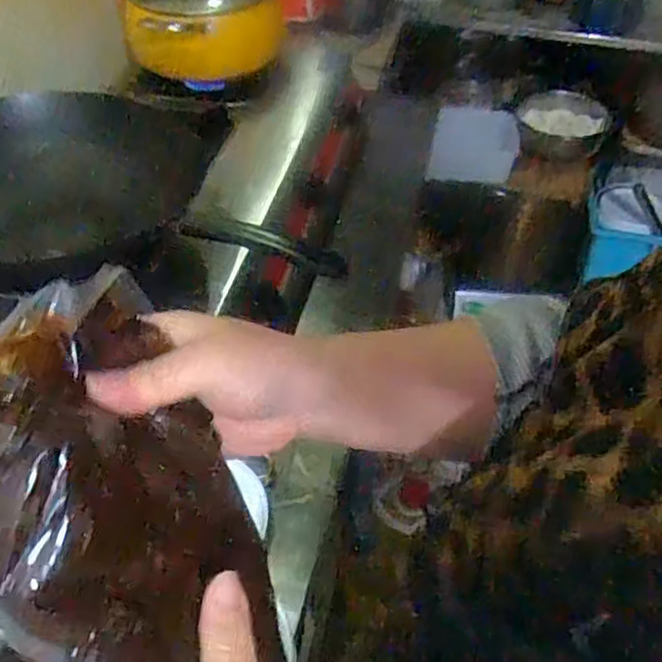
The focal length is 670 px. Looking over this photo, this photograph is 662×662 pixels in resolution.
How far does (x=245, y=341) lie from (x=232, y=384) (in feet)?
0.076

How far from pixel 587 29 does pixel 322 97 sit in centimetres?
80.8

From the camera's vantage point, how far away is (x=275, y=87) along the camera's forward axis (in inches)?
38.74

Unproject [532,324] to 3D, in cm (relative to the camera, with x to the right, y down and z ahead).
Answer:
(11.4, -0.4, 39.1)

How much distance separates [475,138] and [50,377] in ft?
4.828

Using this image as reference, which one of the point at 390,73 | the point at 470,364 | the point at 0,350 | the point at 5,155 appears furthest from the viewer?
the point at 390,73

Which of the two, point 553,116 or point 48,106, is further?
point 553,116

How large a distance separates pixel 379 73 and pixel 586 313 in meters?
1.136

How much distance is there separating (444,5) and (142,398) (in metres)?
1.422

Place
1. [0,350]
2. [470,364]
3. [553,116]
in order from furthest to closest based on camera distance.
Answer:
[553,116], [470,364], [0,350]

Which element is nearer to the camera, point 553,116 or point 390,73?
point 390,73

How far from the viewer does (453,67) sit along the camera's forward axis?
1.483 meters

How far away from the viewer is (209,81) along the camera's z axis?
0.947m

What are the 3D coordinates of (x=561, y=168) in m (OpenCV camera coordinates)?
(0.520, -0.371, 1.554)

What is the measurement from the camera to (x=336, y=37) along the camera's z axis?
5.113 feet

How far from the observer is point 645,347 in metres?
0.266

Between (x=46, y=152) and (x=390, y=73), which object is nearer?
(x=46, y=152)

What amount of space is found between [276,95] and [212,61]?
0.367ft

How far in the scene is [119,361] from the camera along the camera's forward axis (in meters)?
0.293

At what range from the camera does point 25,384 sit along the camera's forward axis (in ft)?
0.837

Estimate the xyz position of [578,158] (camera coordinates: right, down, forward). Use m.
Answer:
(0.564, -0.397, 1.569)

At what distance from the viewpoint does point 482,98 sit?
159.3 centimetres

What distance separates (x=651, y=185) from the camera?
1.581 m
